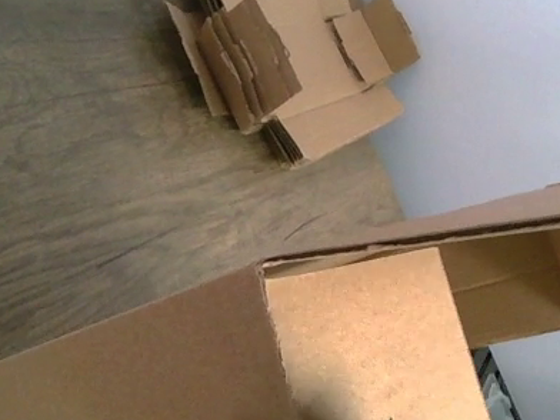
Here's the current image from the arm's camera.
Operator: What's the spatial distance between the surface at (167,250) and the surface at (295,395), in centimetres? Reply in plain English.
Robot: The distance of the surface at (167,250) from the surface at (295,395) is about 33.3 centimetres.
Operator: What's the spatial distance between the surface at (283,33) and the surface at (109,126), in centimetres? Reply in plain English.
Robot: The distance of the surface at (283,33) from the surface at (109,126) is about 25.1 centimetres.
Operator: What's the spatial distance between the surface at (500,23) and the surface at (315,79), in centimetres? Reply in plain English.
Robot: The distance of the surface at (500,23) from the surface at (315,79) is about 22.8 centimetres.
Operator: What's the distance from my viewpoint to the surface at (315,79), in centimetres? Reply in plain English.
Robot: The surface at (315,79) appears at a camera distance of 60.5 centimetres.
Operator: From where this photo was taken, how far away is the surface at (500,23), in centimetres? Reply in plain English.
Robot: The surface at (500,23) appears at a camera distance of 63.8 centimetres.
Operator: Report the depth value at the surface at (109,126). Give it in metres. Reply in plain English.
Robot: The surface at (109,126) has a depth from the camera of 0.411 metres.
